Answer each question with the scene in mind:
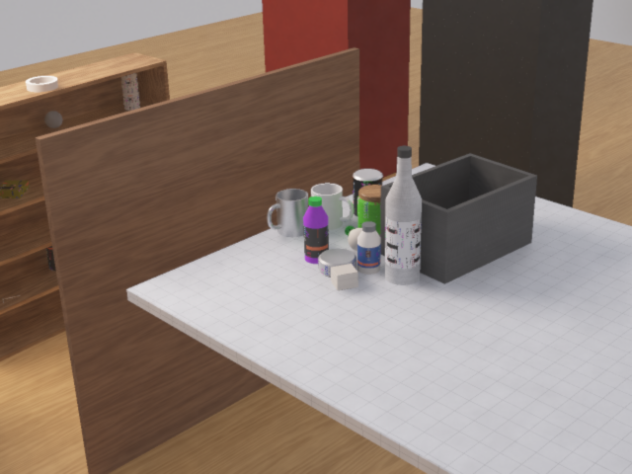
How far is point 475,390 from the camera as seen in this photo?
1.708 meters

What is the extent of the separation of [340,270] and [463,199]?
441 mm

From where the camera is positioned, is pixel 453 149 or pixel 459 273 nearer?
pixel 459 273

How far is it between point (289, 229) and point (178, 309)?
0.409 m

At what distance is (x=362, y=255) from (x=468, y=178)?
1.270 feet

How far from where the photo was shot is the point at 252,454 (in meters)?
2.635

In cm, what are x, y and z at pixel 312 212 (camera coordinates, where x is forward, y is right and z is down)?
(212.8, -0.8, -5.4)

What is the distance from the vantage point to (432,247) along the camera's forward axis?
2.066 metres

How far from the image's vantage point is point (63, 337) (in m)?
3.224

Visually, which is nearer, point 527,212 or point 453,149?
point 527,212

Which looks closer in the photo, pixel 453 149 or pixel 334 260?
pixel 334 260

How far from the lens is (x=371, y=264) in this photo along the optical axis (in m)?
2.109

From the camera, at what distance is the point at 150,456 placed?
2.638 meters

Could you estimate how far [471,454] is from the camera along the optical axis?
1546mm

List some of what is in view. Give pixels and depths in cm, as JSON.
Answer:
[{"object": "block", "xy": [344, 276], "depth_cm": 204.4}]

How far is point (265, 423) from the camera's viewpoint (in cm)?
276.4

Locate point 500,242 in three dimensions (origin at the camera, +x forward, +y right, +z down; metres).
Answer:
(2.158, 0.416, 0.012)

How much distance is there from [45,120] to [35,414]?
3.120ft
